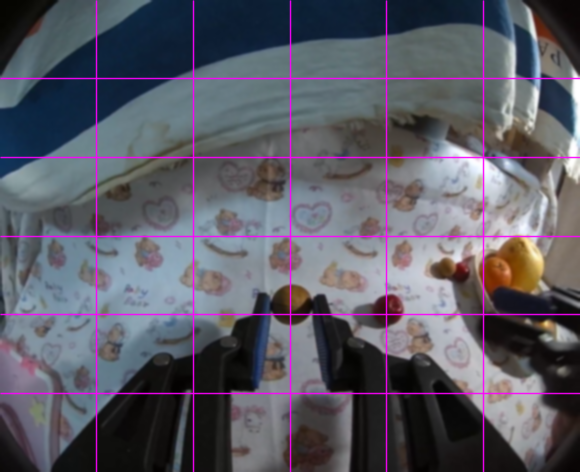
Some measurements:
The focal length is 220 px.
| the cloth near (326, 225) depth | 19.8 cm. |
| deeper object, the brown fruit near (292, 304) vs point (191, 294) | Point (191, 294). |
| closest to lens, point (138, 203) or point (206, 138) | Point (206, 138). |
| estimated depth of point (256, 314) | 9.9 cm. |
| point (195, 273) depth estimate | 19.2 cm. |
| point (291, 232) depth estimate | 19.7 cm. |
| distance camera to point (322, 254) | 21.2 cm. |
